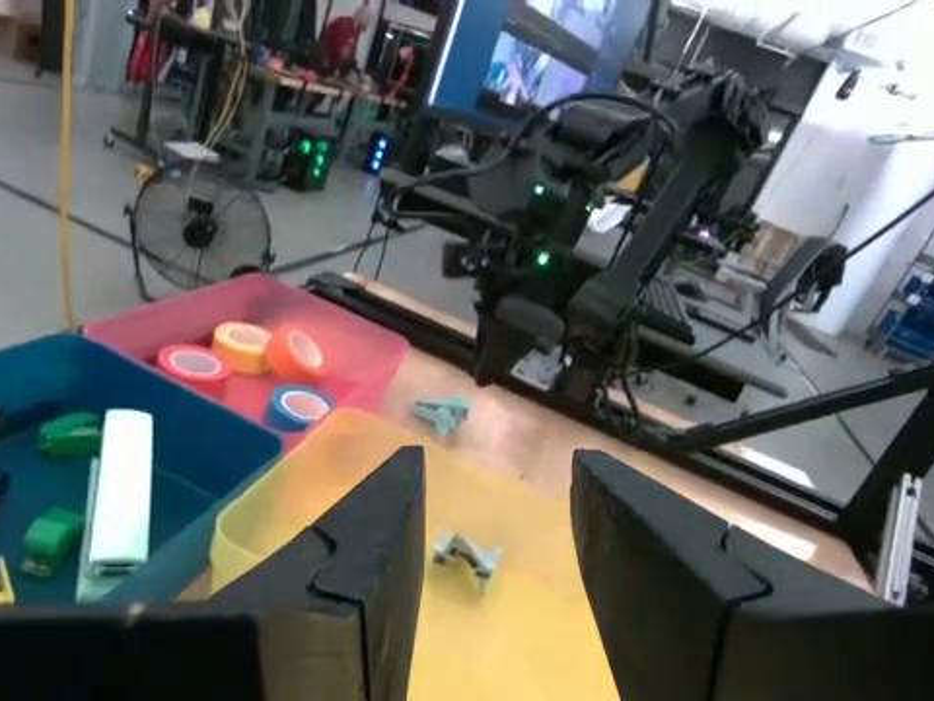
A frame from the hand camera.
**Question:** how much further does the gripper need to advance to be level with the blue roll
**Answer:** Close to 0.391 m.

**Question:** Determine the left-right offset of the blue roll from the fingertips.
**Answer:** 0.127 m to the left, more or less.

